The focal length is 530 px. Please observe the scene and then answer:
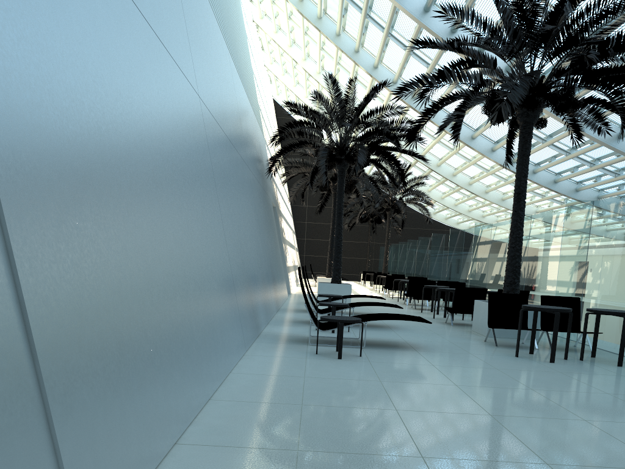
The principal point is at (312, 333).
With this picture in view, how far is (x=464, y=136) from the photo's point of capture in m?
21.4

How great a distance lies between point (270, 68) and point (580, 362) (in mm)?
30588

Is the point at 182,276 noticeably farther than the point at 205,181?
No

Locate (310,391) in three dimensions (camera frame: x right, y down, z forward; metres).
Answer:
(-0.02, 0.55, 5.13)

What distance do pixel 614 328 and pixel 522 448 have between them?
20.9ft

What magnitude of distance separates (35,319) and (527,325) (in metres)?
8.81

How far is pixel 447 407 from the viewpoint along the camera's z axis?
189 inches

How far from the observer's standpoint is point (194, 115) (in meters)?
6.12

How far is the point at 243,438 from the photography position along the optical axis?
3.67m

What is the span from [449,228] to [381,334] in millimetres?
32950

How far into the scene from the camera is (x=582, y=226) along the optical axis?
990 centimetres

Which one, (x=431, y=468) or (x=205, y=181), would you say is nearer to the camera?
(x=431, y=468)

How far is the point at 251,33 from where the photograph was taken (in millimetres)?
22517

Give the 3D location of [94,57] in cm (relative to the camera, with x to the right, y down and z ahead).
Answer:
(-129, -164, 316)

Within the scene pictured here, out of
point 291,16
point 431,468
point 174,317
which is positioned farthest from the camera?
point 291,16

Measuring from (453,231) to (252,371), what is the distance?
557 inches

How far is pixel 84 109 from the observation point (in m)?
2.87

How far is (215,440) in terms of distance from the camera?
3.60m

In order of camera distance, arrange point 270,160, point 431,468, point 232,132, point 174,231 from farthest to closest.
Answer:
point 270,160
point 232,132
point 174,231
point 431,468

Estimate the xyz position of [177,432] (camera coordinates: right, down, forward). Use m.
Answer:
(-0.90, 0.66, 3.57)

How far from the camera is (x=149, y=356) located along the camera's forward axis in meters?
3.25

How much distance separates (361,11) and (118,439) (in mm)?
19390

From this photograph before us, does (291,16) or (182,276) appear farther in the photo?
(291,16)
